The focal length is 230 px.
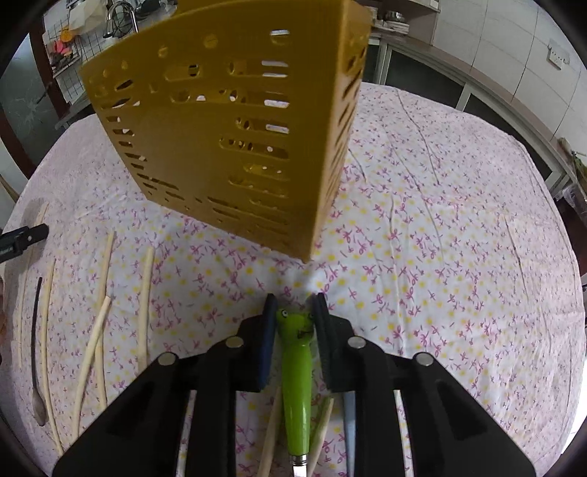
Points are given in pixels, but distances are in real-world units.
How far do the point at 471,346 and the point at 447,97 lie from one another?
42.55 inches

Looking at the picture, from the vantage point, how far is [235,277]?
0.13 metres

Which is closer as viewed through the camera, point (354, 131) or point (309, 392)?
point (309, 392)

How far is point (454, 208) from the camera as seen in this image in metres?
0.16

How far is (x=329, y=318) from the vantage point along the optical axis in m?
0.09

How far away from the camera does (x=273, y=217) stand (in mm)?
113

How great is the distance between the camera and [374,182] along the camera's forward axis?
0.17 m

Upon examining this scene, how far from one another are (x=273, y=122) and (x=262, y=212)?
0.174 ft

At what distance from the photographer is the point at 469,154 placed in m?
0.20

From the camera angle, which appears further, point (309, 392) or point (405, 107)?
point (405, 107)

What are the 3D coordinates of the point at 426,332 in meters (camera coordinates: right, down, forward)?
(0.080, 0.056, 0.112)

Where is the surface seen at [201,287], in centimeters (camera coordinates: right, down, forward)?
(-5.7, 2.9, 12.8)

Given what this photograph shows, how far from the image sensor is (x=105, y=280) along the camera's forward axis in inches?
4.94

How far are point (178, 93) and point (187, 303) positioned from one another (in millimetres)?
113

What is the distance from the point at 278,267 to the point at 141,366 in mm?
111

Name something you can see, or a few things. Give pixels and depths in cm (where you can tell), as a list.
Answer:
- yellow slotted utensil holder (228, 139): 8.1 cm
- flowered tablecloth (440, 257): 13.7 cm
- pale blue utensil handle (350, 425): 8.9 cm
- dark thin spoon (39, 411)
- green frog-headed utensil handle (297, 371): 9.6 cm

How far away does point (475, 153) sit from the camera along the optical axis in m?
0.20

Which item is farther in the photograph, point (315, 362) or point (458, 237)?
point (458, 237)
